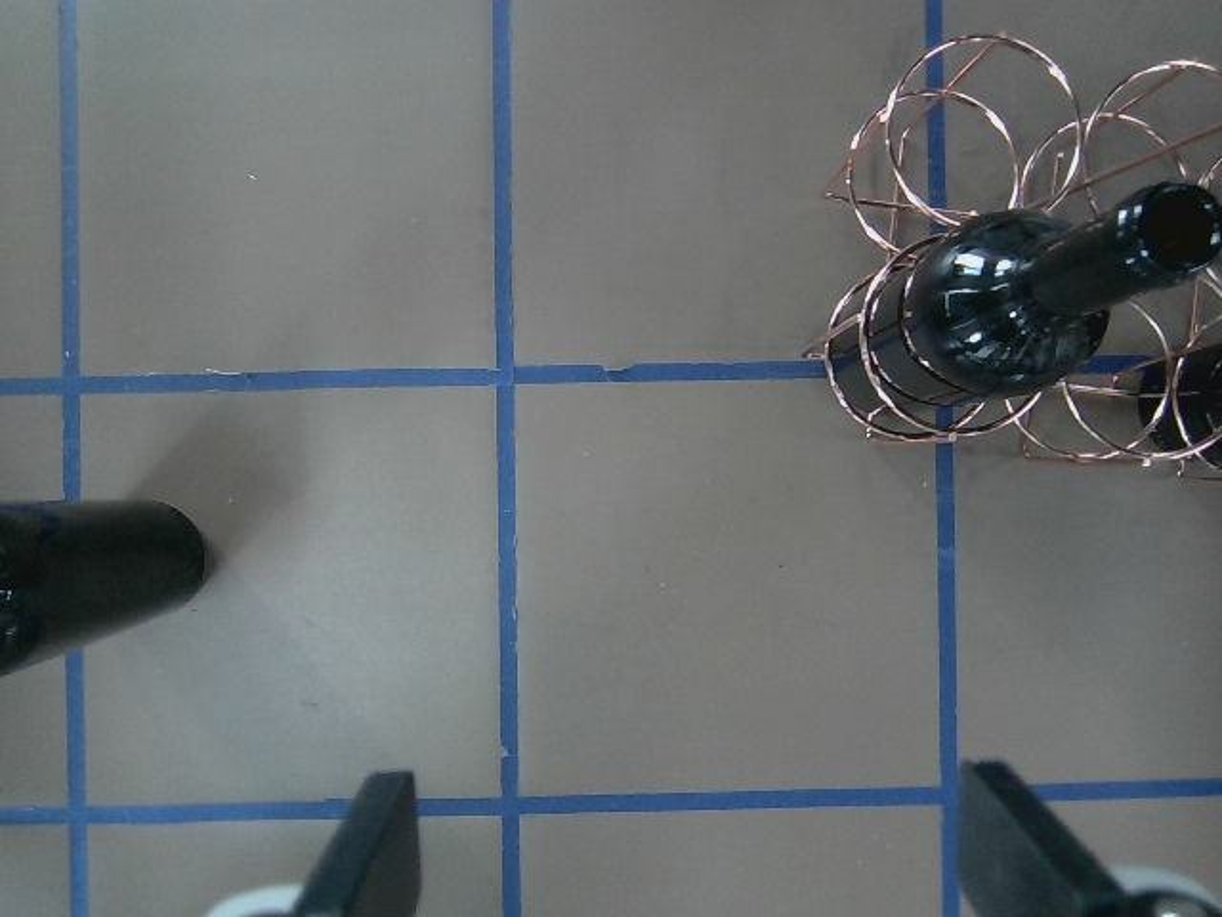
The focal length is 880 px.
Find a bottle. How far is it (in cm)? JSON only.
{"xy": [999, 310], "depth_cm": 31.6}
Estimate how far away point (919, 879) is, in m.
0.490
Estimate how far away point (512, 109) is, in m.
0.490
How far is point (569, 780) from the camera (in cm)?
48.8
